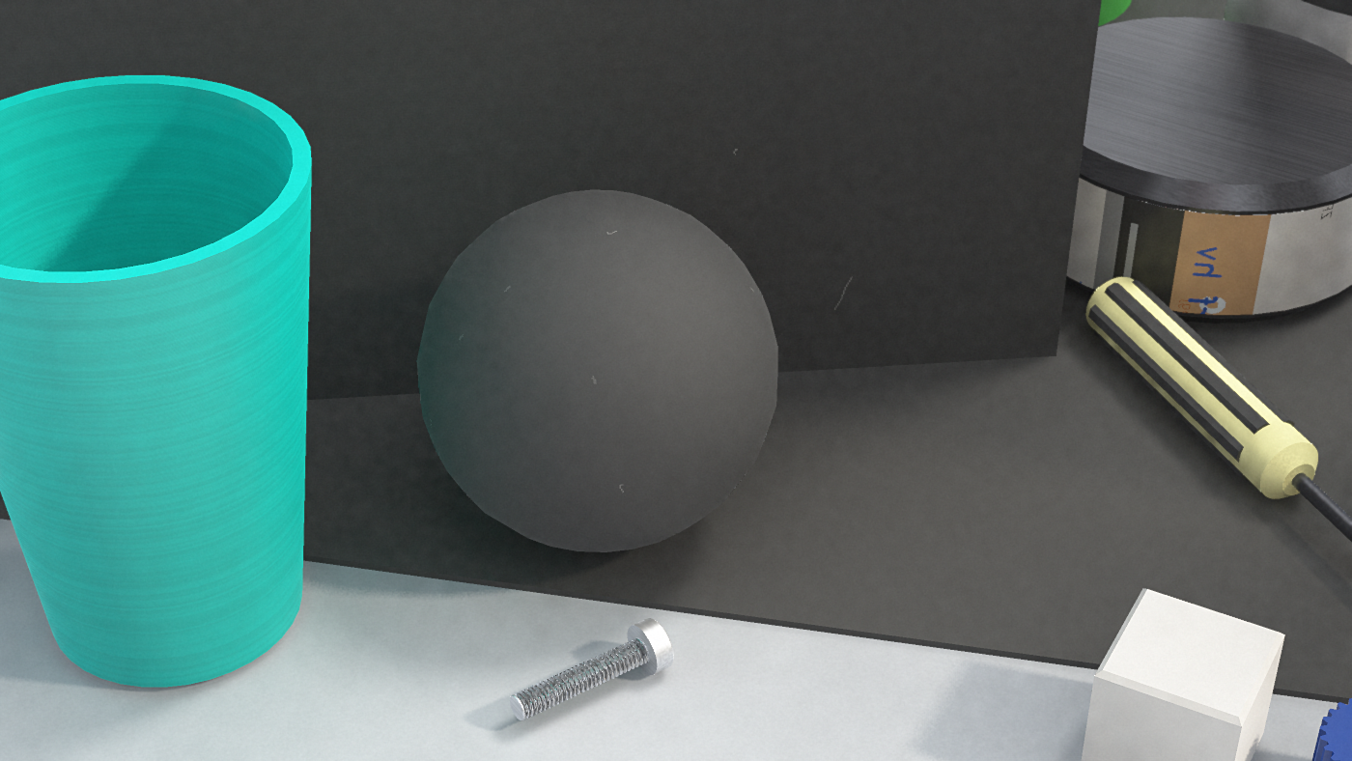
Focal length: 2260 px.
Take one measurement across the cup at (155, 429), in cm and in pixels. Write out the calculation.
Physical size ≈ 10.6 cm
Endpoints: (155, 75), (155, 687)
Apparent size = 687 - 75 = 612 px
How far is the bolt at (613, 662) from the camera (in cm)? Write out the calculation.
Physical size ≈ 3.1 cm
Endpoints: (512, 710), (669, 637)
Apparent size = √((669 - 512)² + (710 - 637)²) = 173 px
Distance = focal length · physical size / apparent size = 2260 · 3.1 / 173 = 40.5 cm
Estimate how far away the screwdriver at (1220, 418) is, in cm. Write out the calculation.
Physical size ≈ 1.5 cm
Endpoints: (1201, 438), (1253, 384)
Apparent size = √((1253 - 1201)² + (438 - 384)²) = 75 px
Distance = focal length · physical size / apparent size = 2260 · 1.5 / 75 = 45.2 cm
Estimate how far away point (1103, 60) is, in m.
0.516
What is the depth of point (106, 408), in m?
0.353
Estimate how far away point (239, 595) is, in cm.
39.1
